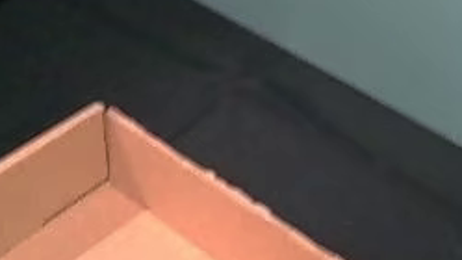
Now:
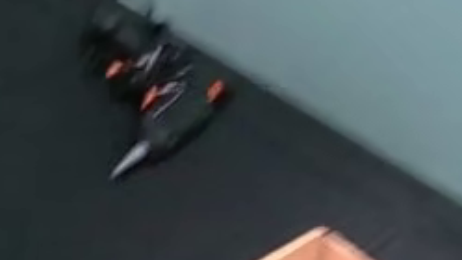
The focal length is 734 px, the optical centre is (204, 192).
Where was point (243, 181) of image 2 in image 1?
[44, 54]
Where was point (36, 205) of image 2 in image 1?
out of view
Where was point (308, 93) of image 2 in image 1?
out of view
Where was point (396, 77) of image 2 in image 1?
out of view
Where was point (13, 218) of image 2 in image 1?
out of view
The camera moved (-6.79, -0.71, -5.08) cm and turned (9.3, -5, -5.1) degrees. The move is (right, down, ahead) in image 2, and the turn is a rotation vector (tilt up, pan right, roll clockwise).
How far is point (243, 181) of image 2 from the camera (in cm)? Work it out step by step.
In image 1: (44, 54)
Lens distortion: small
Corrected for the turn = (44, 54) rotated by (-9.3, 5, 5.1) degrees = (120, 165)
Parallax in x = 120 - 243 = -123 px
Pixels from centre = 120 - 204 = -84 px
Depth = (focal length * move right - pixels from centre * move ahead) / parallax = (734 * (-6.79) - (-84) * (-5.08)) / (-123) = (-4983.86 - 426.72) / (-123) = -5410.58 / (-123) = 44.0 cm
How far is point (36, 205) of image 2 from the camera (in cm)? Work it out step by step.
In image 1: out of view, so can't triangulate
Depth ≈ 40.2 cm
